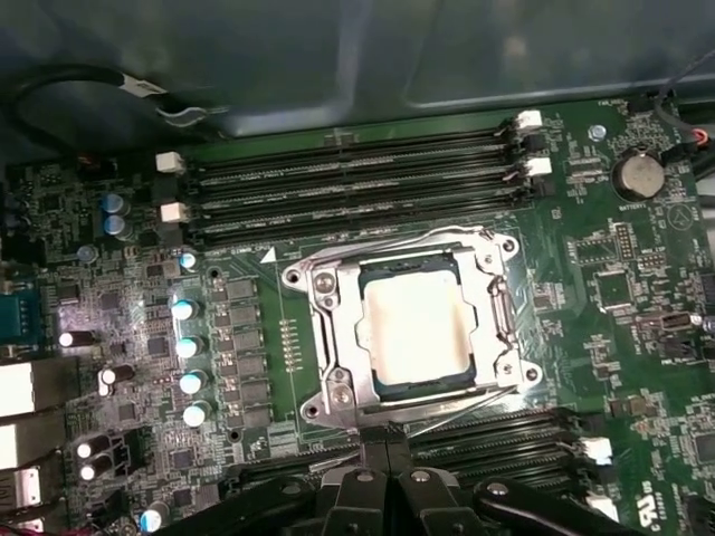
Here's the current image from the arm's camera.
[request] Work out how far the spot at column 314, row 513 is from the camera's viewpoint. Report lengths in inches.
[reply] The depth is 4.0 in.
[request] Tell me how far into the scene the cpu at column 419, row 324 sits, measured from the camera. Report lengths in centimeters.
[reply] Roughly 18.0 cm.
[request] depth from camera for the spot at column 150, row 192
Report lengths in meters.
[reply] I'd estimate 0.185 m.
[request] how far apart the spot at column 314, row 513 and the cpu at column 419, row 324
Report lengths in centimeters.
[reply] It comes to 9.3 cm.
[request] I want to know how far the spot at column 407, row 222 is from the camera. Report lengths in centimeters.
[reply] Roughly 19.1 cm from the viewpoint.
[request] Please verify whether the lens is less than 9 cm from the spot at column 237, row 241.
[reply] nope
